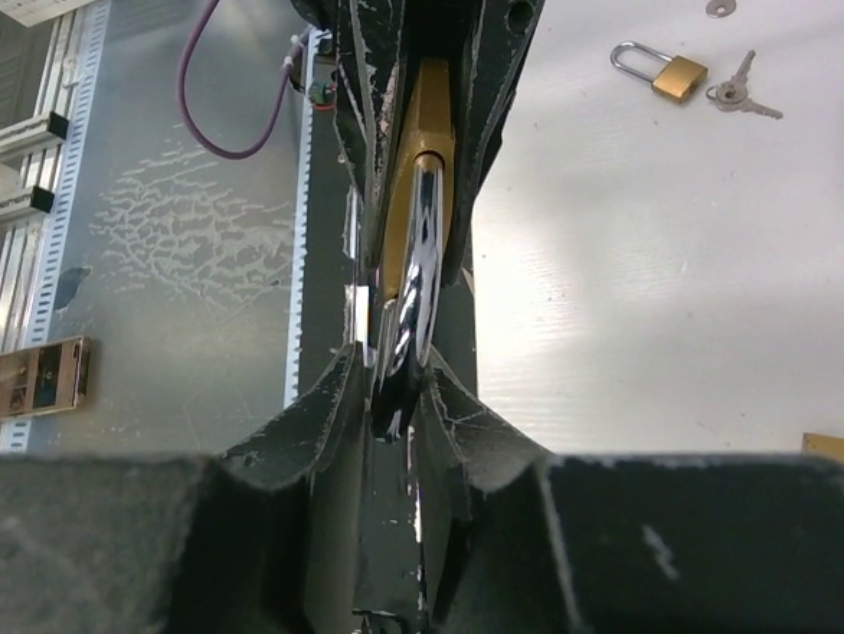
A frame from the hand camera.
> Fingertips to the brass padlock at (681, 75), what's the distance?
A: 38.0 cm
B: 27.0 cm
A
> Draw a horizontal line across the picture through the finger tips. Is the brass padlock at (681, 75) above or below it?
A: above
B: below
A
